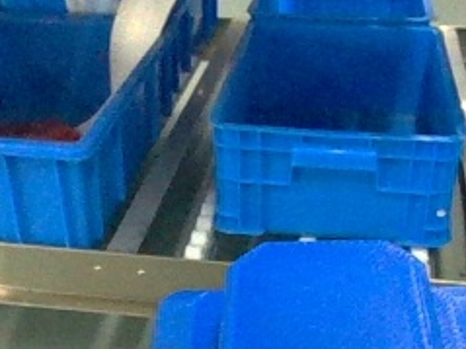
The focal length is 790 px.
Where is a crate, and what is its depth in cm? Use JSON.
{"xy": [353, 168], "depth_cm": 99.5}
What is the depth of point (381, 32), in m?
1.325
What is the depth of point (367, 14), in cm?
174.4
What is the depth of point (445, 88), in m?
1.102
